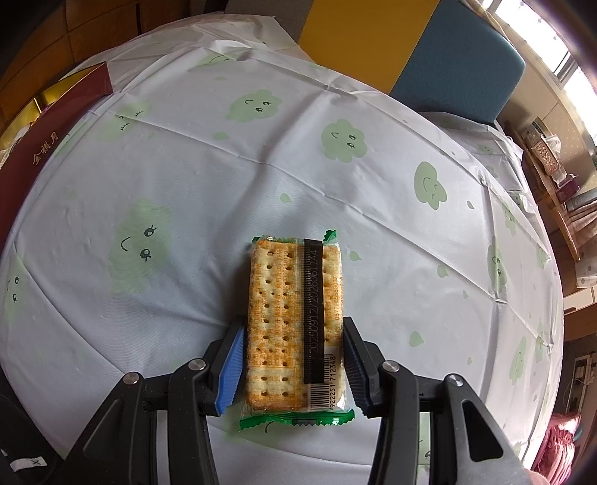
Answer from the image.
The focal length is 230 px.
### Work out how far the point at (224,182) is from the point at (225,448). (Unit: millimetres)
167 millimetres

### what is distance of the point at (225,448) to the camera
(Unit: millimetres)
90 millimetres

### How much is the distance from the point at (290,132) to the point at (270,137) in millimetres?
20 millimetres

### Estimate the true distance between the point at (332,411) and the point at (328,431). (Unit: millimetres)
26 millimetres

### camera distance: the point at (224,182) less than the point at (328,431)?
nope

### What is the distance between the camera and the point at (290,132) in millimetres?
177 millimetres

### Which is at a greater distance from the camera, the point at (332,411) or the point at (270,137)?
the point at (270,137)

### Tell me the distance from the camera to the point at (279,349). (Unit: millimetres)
103 millimetres

